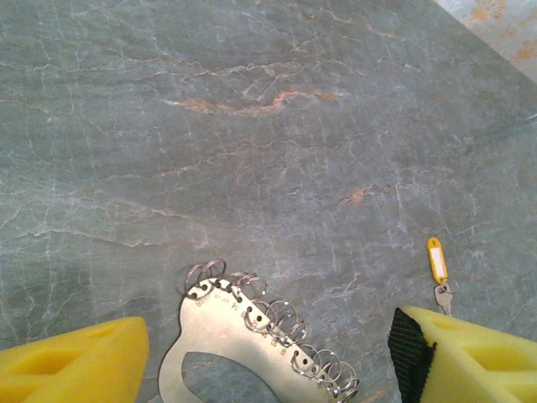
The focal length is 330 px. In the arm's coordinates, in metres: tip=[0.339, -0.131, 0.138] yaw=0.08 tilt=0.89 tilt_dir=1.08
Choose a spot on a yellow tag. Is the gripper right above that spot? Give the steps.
Yellow tag: at (439, 268)
Where the gripper would land: (153, 308)
Offset right in the image ≈ 0.288 m
Offset up in the image ≈ 0.030 m
Image right, in the arm's axes = (cos(yaw), sin(yaw)) = (cos(0.08), sin(0.08)) = (0.997, 0.080)
Image up, in the arm's axes = (-sin(yaw), cos(yaw)) = (-0.080, 0.997)
Move = offset right * image right + offset up * image up = 0.288 * (0.997, 0.080) + 0.030 * (-0.080, 0.997) = (0.285, 0.053) m
Goal = tip + move = (0.339, -0.131) + (0.285, 0.053) = (0.624, -0.078) m
Distance to move = sqrt(0.285^2 + 0.053^2) = 0.290 m
Lined up (within 0.02 m)? 0.290 >= 0.02, so no
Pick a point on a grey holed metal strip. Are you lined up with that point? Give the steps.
Grey holed metal strip: at (278, 322)
Where the gripper would land: (153, 308)
Offset right in the image ≈ 0.089 m
Offset up in the image ≈ -0.013 m
Image right, in the arm's axes = (cos(yaw), sin(yaw)) = (cos(0.08), sin(0.08)) = (0.997, 0.080)
Image up, in the arm's axes = (-sin(yaw), cos(yaw)) = (-0.080, 0.997)
Move = offset right * image right + offset up * image up = 0.089 * (0.997, 0.080) + (-0.013) * (-0.080, 0.997) = (0.090, -0.006) m
Goal = tip + move = (0.339, -0.131) + (0.090, -0.006) = (0.429, -0.137) m
Distance to move = sqrt(0.090^2 + (-0.006)^2) = 0.090 m
Lined up (within 0.02 m)? 0.090 >= 0.02, so no
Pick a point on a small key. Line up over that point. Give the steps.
Small key: at (442, 291)
Where the gripper would land: (153, 308)
Offset right in the image ≈ 0.293 m
Offset up in the image ≈ 0.007 m
Image right, in the arm's axes = (cos(yaw), sin(yaw)) = (cos(0.08), sin(0.08)) = (0.997, 0.080)
Image up, in the arm's axes = (-sin(yaw), cos(yaw)) = (-0.080, 0.997)
Move = offset right * image right + offset up * image up = 0.293 * (0.997, 0.080) + 0.007 * (-0.080, 0.997) = (0.292, 0.030) m
Goal = tip + move = (0.339, -0.131) + (0.292, 0.030) = (0.631, -0.101) m
Distance to move = sqrt(0.292^2 + 0.030^2) = 0.294 m
Lined up already (within 0.02 m)? 0.294 >= 0.02, so no
